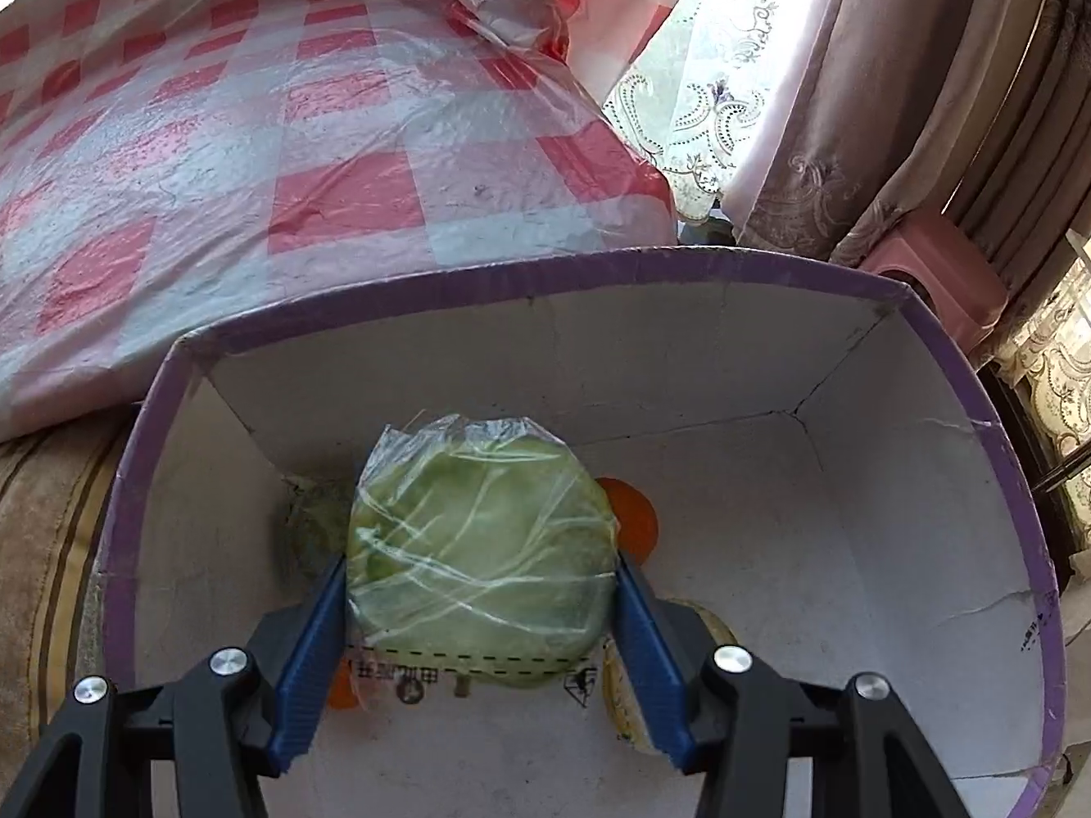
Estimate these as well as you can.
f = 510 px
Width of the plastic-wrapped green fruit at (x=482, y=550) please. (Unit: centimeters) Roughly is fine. 6 centimeters
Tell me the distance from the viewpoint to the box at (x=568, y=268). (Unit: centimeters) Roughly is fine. 15 centimeters
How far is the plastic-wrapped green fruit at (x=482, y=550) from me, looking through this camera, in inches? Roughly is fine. 4 inches
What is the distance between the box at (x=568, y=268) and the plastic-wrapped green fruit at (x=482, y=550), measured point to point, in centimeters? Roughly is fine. 10 centimeters
